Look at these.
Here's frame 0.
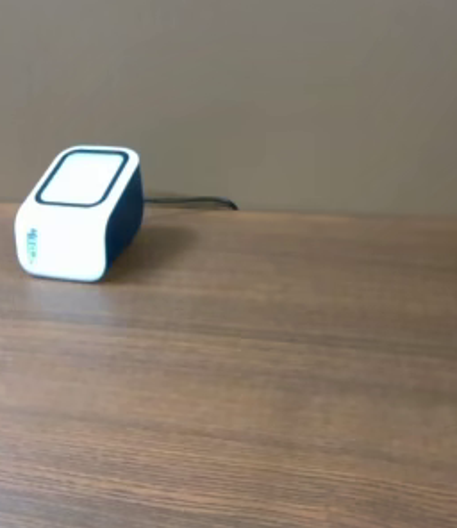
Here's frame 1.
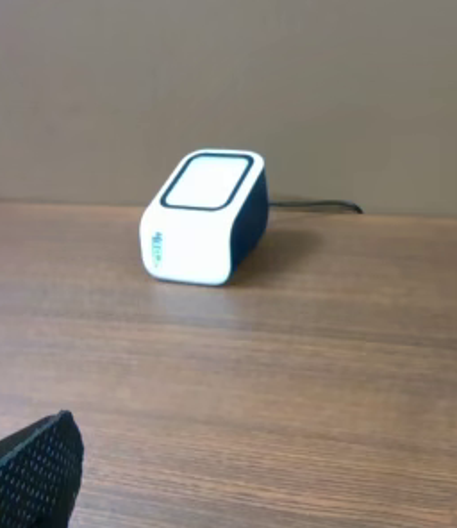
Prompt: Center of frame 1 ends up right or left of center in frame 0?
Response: left

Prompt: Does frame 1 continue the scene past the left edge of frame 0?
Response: yes

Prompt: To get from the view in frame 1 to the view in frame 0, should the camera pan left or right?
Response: right

